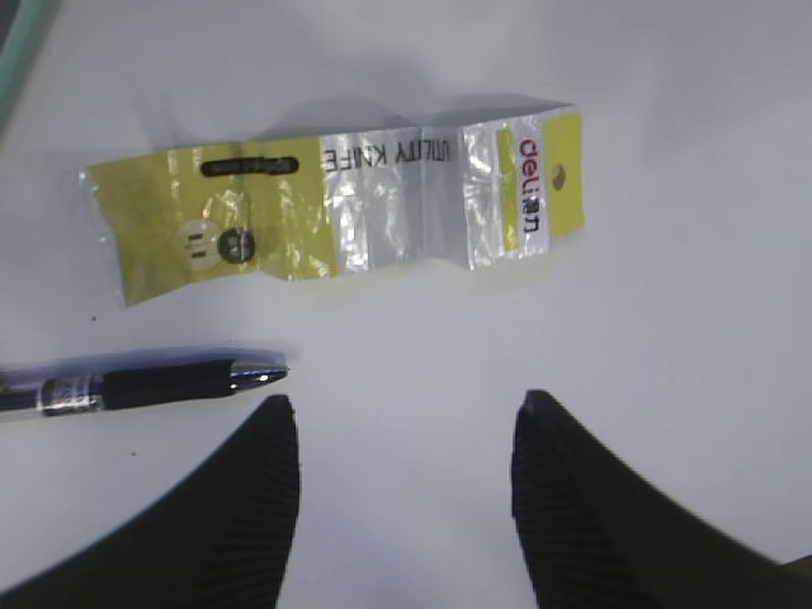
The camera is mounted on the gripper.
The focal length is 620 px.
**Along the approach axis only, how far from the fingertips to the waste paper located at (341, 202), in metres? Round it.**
0.06

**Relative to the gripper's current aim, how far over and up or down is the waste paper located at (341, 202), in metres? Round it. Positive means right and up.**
[-0.02, 0.02]

